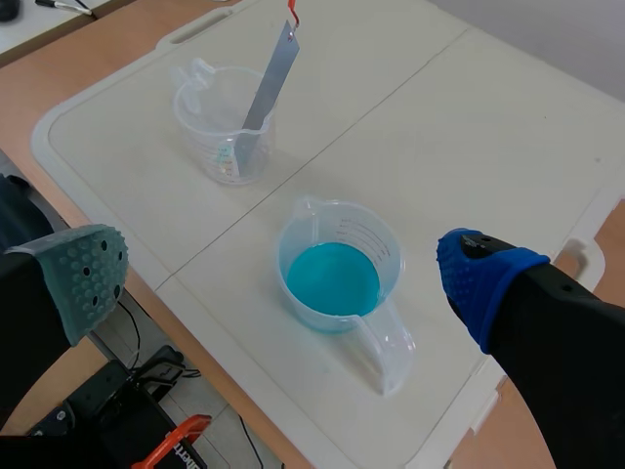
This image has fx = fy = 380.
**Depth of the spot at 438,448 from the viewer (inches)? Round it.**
12 inches.

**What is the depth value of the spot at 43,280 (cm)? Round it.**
8 centimeters.

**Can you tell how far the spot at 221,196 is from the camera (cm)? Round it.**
40 centimeters.

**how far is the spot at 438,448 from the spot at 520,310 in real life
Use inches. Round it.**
11 inches.

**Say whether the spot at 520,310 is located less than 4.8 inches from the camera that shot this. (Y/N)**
Y.

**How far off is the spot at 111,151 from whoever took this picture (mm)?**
420 millimeters.

